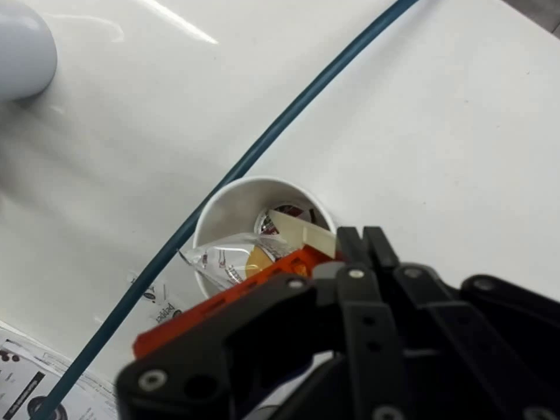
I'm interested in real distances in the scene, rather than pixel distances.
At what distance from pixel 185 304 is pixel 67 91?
20.2 cm

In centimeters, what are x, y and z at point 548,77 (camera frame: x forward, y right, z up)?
(29.4, 18.3, 9.1)

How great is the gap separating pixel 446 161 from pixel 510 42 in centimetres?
8.8

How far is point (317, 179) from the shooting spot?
1.102ft

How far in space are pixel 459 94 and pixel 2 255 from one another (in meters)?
0.413

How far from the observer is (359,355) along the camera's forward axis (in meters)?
0.085

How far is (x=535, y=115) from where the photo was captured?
302 millimetres

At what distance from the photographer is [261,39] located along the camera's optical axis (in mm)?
306

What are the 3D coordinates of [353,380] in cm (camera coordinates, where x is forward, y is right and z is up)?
(7.7, 1.3, -3.1)

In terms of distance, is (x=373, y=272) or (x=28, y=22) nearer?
(x=373, y=272)

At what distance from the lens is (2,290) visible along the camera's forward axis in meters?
0.408

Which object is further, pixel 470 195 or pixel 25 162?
pixel 25 162

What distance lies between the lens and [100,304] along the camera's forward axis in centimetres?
39.8

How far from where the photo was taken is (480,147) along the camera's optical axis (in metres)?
0.313

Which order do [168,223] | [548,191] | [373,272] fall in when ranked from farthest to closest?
1. [168,223]
2. [548,191]
3. [373,272]

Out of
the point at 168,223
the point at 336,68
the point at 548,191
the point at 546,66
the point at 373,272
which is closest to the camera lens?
the point at 373,272

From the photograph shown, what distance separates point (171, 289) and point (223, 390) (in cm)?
31.0

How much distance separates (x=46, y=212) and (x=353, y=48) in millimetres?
293

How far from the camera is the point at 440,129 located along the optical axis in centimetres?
31.3

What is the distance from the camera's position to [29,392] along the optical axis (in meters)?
0.430

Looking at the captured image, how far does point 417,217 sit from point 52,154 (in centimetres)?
30.3

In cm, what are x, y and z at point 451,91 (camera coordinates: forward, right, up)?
(30.4, 12.2, 8.4)

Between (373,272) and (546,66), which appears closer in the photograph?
(373,272)
